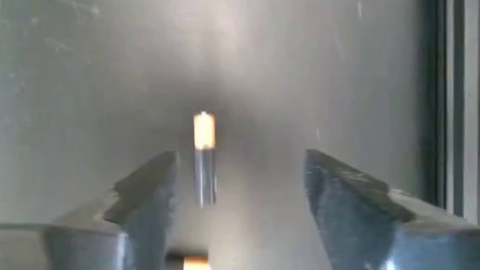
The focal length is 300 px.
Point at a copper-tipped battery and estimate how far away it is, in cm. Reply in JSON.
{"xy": [204, 144], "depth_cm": 15.6}
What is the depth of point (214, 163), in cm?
16.0
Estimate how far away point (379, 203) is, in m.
0.07
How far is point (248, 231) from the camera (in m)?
0.16
